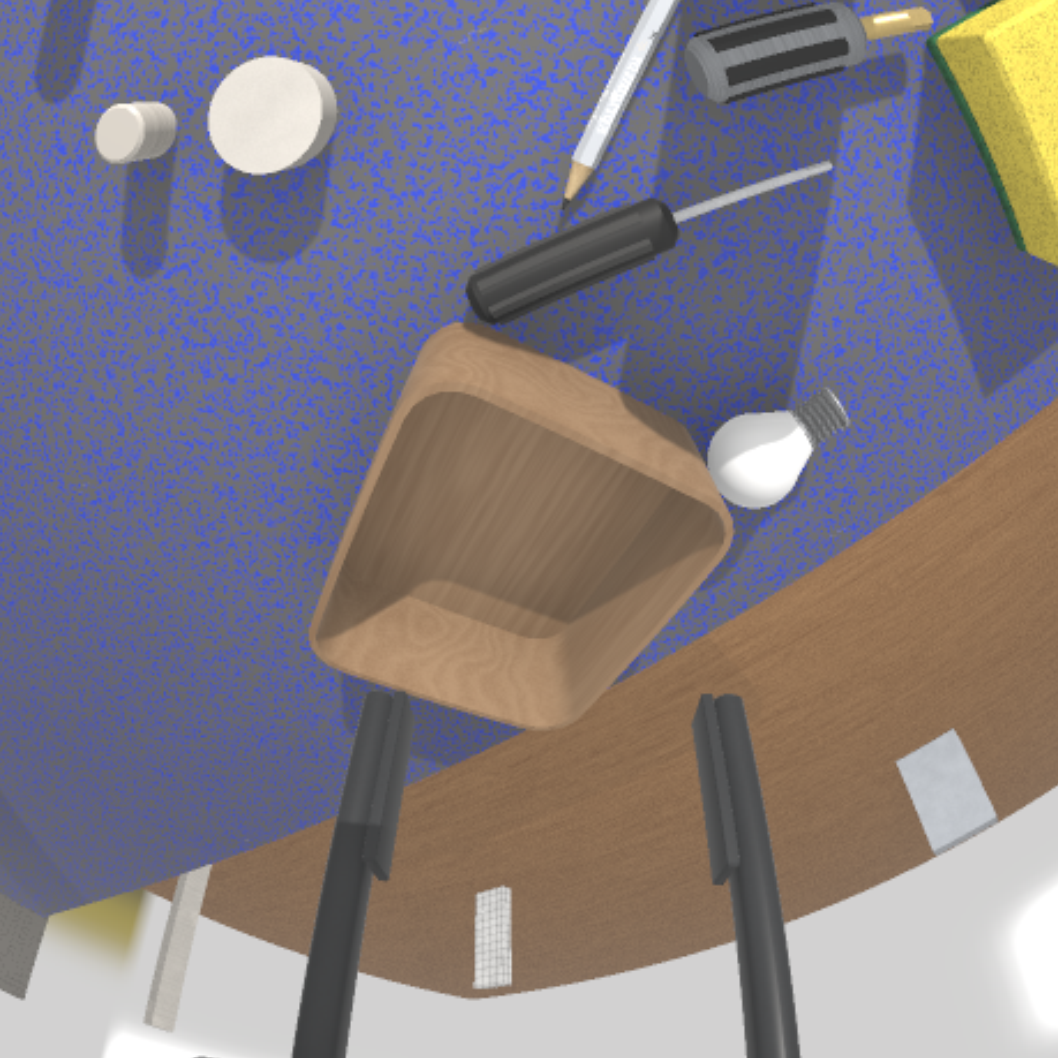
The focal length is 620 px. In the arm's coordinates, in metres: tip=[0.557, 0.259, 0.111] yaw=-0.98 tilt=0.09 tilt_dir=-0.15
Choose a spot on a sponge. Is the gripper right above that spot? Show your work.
Sponge: at (1047, 121)
Going straight down, the gripper lands at: (533, 402)
Offset right in the picture ~ 0.167 m
Offset up in the picture ~ 0.125 m
Picture right, in the arm's axes = (cos(yaw), sin(yaw)) = (cos(-0.98), sin(-0.98)) = (0.557, -0.830)
Picture up, in the arm's axes = (-sin(yaw), cos(yaw)) = (0.830, 0.557)
Move = offset right * picture right + offset up * picture up = 0.167 * (0.557, -0.830) + 0.125 * (0.830, 0.557) = (0.197, -0.069) m
Target = tip + move = (0.557, 0.259) + (0.197, -0.069) = (0.754, 0.190) m
Distance to move = sqrt(0.197**2 + (-0.069)**2) = 0.209 m
Lined up (within 0.02 m)? 0.209 >= 0.02, so no
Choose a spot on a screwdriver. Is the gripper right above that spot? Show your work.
Screwdriver: at (593, 252)
Going straight down, the gripper lands at: (533, 402)
Offset right in the picture ~ 0.018 m
Offset up in the picture ~ 0.057 m
Picture right, in the arm's axes = (cos(yaw), sin(yaw)) = (cos(-0.98), sin(-0.98)) = (0.557, -0.830)
Picture up, in the arm's axes = (-sin(yaw), cos(yaw)) = (0.830, 0.557)
Move = offset right * picture right + offset up * picture up = 0.018 * (0.557, -0.830) + 0.057 * (0.830, 0.557) = (0.057, 0.017) m
Target = tip + move = (0.557, 0.259) + (0.057, 0.017) = (0.614, 0.276) m
Distance to move = sqrt(0.057**2 + 0.017**2) = 0.059 m
Lined up (within 0.02 m)? 0.059 >= 0.02, so no
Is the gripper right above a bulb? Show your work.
Bulb: at (771, 450)
Going straight down, the gripper lands at: (533, 402)
Offset right in the picture ~ 0.080 m
Offset up in the picture ~ -0.005 m
Picture right, in the arm's axes = (cos(yaw), sin(yaw)) = (cos(-0.98), sin(-0.98)) = (0.557, -0.830)
Picture up, in the arm's axes = (-sin(yaw), cos(yaw)) = (0.830, 0.557)
Move = offset right * picture right + offset up * picture up = 0.080 * (0.557, -0.830) + (-0.005) * (0.830, 0.557) = (0.040, -0.069) m
Target = tip + move = (0.557, 0.259) + (0.040, -0.069) = (0.597, 0.190) m
Distance to move = sqrt(0.040**2 + (-0.069)**2) = 0.080 m
Lined up (within 0.02 m)? 0.080 >= 0.02, so no
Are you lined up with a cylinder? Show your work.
Cylinder: at (134, 132)
Going straight down, the gripper lands at: (533, 402)
Offset right in the picture ~ -0.119 m
Offset up in the picture ~ 0.111 m
Picture right, in the arm's axes = (cos(yaw), sin(yaw)) = (cos(-0.98), sin(-0.98)) = (0.557, -0.830)
Picture up, in the arm's axes = (-sin(yaw), cos(yaw)) = (0.830, 0.557)
Move = offset right * picture right + offset up * picture up = -0.119 * (0.557, -0.830) + 0.111 * (0.830, 0.557) = (0.026, 0.161) m
Target = tip + move = (0.557, 0.259) + (0.026, 0.161) = (0.583, 0.420) m
Distance to move = sqrt(0.026**2 + 0.161**2) = 0.163 m
Lined up (within 0.02 m)? 0.163 >= 0.02, so no
